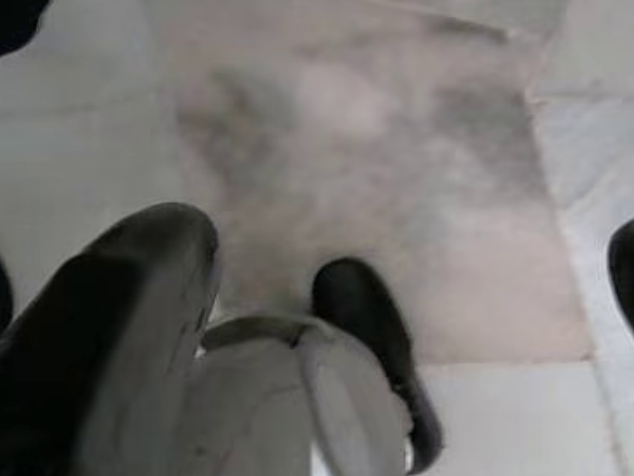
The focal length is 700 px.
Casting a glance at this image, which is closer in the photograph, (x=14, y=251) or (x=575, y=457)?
(x=575, y=457)

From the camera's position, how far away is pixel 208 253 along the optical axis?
0.332 feet

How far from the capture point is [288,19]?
62.9 centimetres

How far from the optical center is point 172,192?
25.67 inches

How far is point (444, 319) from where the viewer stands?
617 millimetres

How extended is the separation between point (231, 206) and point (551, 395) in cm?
33.1

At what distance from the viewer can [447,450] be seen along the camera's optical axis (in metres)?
0.62

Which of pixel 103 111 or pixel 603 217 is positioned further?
pixel 103 111

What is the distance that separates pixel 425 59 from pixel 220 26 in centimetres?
19.1

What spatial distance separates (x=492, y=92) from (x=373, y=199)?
0.465 ft

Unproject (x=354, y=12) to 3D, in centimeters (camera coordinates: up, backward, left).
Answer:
(20.3, -61.9, -3.4)

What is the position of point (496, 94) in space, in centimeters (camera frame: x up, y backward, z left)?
(12.7, -60.2, -15.9)

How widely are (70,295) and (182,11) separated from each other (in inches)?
24.42

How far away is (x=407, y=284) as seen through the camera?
2.034 ft

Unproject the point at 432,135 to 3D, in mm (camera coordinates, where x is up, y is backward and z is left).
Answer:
(91, -612, -103)

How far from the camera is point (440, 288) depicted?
61.6 centimetres

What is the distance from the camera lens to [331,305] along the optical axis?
59.4 centimetres

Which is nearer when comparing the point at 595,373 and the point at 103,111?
the point at 595,373

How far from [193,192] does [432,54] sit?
0.25 metres

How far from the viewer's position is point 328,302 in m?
0.60

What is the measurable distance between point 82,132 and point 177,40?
125 mm
